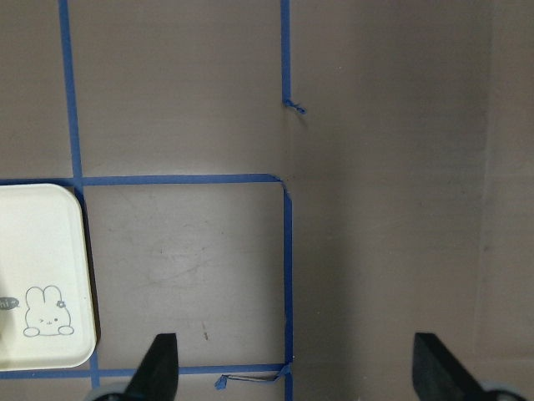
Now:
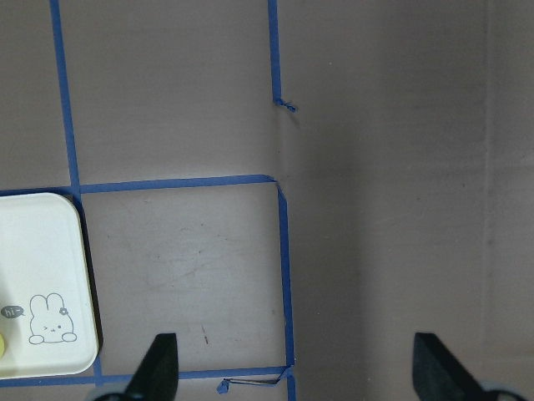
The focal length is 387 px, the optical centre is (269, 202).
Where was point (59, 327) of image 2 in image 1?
[56, 319]
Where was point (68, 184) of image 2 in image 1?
[70, 175]
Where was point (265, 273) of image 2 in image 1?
[267, 272]
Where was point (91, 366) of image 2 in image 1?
[87, 360]
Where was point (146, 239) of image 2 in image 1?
[149, 234]
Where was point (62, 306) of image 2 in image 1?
[60, 299]
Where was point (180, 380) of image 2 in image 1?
[179, 377]
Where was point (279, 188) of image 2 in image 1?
[285, 188]
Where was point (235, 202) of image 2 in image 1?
[240, 200]
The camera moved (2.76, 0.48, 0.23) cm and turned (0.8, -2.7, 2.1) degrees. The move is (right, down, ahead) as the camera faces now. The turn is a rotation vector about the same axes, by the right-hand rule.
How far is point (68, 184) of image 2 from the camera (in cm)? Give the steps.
Match in image 1: (70, 175)
Lens distortion: small
With the camera's turn undone = (70, 175) rotated by (-0.8, 2.7, -2.1) degrees = (92, 188)
Shift in x = 92 − 68 = 24 px
Pixels from centre = 92 − 269 = -177 px
Depth = (focal length × move right − pixels from centre × move ahead) / shift = (387 × 2.76 − (-177) × 0.23) / 24 = (1068.12 − (-40.71)) / 24 = 1108.83 / 24 = 46.2 cm
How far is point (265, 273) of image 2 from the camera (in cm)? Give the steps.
Match in image 1: (267, 272)
Lens distortion: small
With the camera's turn undone = (267, 272) rotated by (-0.8, 2.7, -2.1) degrees = (288, 277)
Shift in x = 288 − 265 = 23 px
Pixels from centre = 288 − 269 = 19 px
Depth = (focal length × move right − pixels from centre × move ahead) / shift = (387 × 2.76 − 19 × 0.23) / 23 = (1068.12 − 4.37) / 23 = 1063.75 / 23 = 46.2 cm
